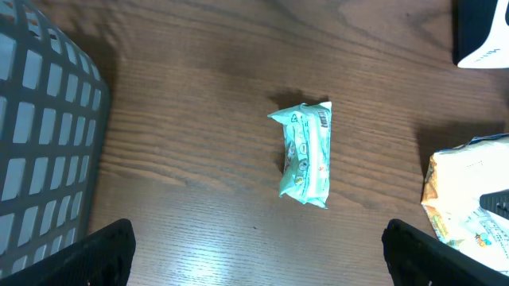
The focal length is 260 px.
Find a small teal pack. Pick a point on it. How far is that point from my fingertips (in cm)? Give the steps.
Where the fingertips would meet: pixel (253, 234), depth: about 9.5 cm
Small teal pack: pixel (305, 119), depth: about 28.1 cm
Ahead = object depth - fingertip depth = 28.1 - 9.5 = 18.6 cm
Right of the fingertips: about 5.3 cm
Down from the fingertips: about -6.0 cm
Straight-line distance = sqrt(ahead^2 + right^2 + down^2) = sqrt(18.6^2 + 5.3^2 + (-6.0)^2) = 20.2 cm
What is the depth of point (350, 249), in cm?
31.8
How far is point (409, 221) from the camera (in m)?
0.33
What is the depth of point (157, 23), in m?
0.32
